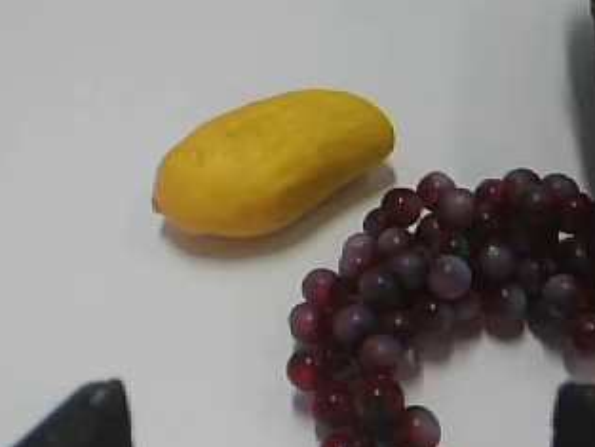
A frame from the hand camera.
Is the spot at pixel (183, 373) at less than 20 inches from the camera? yes
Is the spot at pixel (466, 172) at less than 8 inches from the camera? no
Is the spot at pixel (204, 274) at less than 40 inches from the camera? yes
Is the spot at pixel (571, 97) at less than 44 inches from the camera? yes
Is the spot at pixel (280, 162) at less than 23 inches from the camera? yes
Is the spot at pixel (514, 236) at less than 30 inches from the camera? yes
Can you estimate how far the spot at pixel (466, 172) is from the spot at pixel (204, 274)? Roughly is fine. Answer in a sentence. distance from the spot at pixel (204, 274) to the spot at pixel (466, 172) is roughly 6 inches
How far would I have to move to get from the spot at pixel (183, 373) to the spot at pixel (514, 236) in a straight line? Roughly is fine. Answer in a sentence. The real-world distance between the spot at pixel (183, 373) and the spot at pixel (514, 236) is approximately 6 inches.
